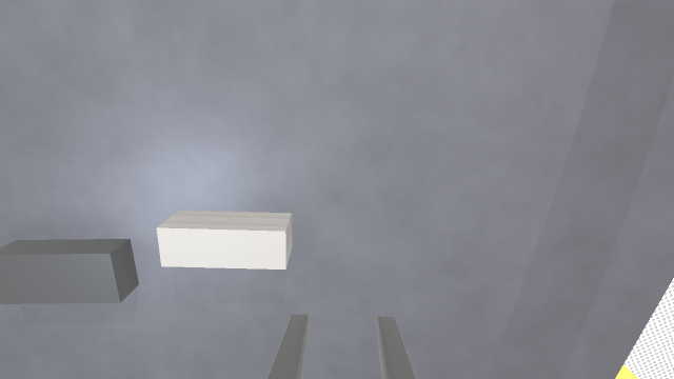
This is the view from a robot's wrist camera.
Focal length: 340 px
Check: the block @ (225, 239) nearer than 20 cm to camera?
nope
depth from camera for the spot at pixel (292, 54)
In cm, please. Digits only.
29.0
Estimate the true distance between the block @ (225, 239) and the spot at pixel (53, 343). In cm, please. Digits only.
26.4
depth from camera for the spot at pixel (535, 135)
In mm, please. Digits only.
311
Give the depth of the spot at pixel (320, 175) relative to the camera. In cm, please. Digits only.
32.0
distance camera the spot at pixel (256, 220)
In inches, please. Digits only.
12.2
